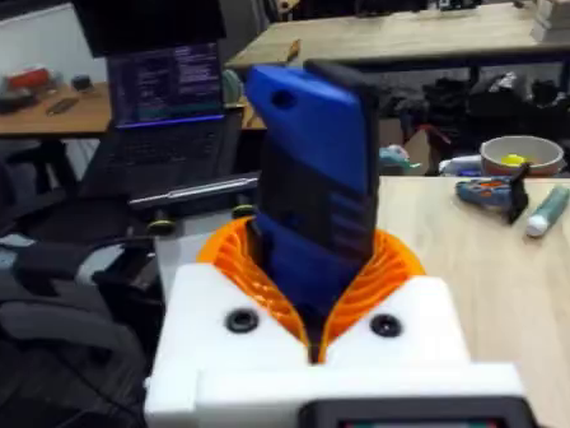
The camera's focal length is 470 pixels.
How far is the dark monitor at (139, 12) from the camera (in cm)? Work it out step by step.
True size ≈ 60.2 cm
Edges: (76, 12), (220, 12)
Size in pixels = 220 - 76 = 144 px
Depth = focal length · true size / size in pixels = 470 · 60.2 / 144 = 196.5 cm
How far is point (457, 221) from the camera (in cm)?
78.6
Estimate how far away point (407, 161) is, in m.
1.081
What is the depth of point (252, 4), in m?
3.007
